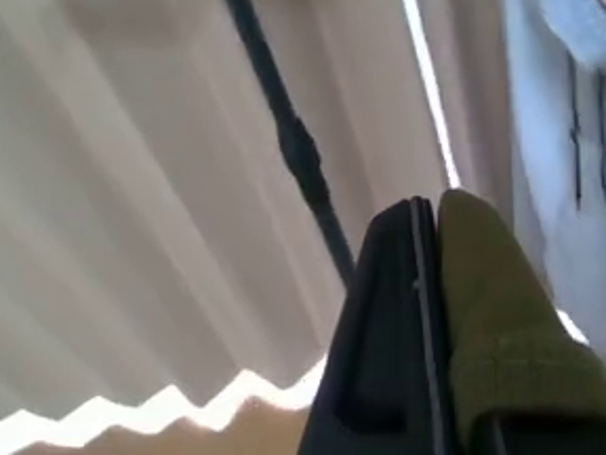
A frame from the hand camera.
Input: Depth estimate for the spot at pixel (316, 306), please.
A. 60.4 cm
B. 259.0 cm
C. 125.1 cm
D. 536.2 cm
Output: C
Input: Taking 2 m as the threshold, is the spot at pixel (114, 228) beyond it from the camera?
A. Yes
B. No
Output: B
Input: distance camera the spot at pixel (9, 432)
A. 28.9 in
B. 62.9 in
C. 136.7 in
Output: B
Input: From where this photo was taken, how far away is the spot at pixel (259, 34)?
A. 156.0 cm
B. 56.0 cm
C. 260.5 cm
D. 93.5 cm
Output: B
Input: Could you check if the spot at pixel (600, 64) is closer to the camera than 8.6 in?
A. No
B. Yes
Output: A
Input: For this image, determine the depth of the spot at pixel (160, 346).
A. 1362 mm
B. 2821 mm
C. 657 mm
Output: A
